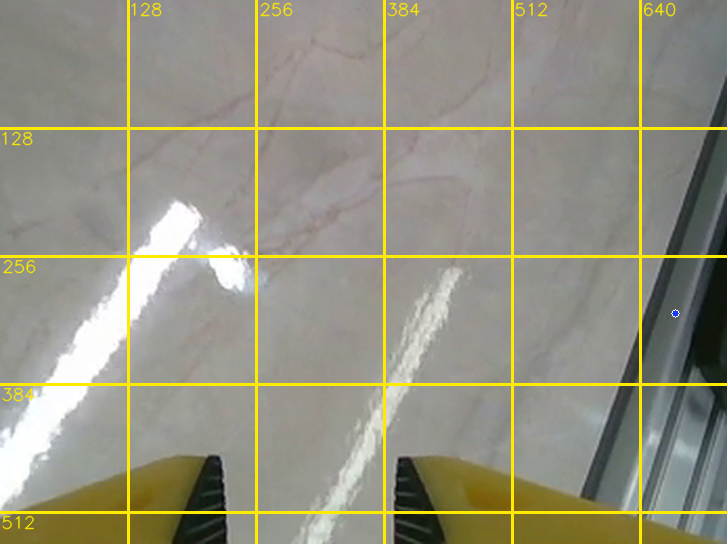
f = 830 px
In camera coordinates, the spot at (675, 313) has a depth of 0.30 meters.
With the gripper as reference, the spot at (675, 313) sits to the right.
